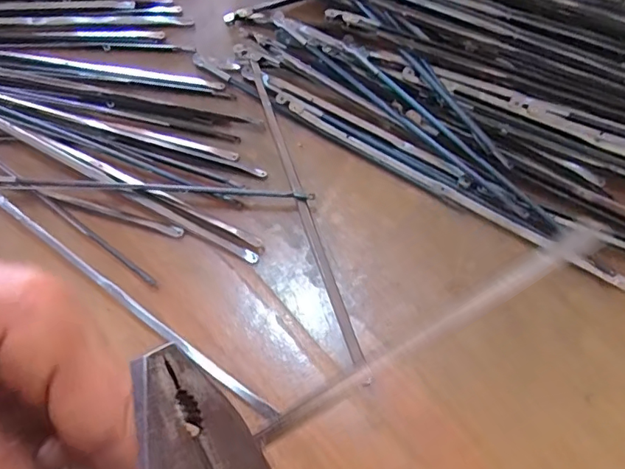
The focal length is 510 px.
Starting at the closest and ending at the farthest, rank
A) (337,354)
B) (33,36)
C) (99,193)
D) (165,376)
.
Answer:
1. (165,376)
2. (337,354)
3. (99,193)
4. (33,36)

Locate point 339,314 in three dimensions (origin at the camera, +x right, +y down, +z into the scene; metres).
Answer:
(0.012, 0.036, 0.231)

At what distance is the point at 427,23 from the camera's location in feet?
0.883

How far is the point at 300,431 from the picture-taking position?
208 millimetres

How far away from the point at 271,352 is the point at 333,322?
0.030 meters

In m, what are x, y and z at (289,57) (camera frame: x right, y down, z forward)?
(-0.013, -0.097, 0.282)

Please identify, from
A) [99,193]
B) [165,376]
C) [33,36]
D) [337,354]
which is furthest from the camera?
[33,36]

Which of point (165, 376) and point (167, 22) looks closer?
point (165, 376)

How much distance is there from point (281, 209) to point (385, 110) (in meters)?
0.076

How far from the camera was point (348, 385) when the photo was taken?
217 millimetres

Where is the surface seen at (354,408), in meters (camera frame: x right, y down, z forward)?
(0.017, 0.072, 0.212)

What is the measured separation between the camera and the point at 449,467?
0.201 metres

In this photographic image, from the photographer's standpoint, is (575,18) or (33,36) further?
(33,36)

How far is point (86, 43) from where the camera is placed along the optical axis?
0.303 m

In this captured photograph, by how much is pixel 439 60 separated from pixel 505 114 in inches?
1.71

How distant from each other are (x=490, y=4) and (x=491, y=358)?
17.9 centimetres

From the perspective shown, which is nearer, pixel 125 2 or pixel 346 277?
pixel 346 277

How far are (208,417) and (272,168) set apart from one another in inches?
7.06

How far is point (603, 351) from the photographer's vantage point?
0.717 ft

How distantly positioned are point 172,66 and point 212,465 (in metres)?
0.252

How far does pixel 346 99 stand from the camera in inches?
10.77

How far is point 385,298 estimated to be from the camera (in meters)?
0.233

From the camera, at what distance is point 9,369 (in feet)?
0.436
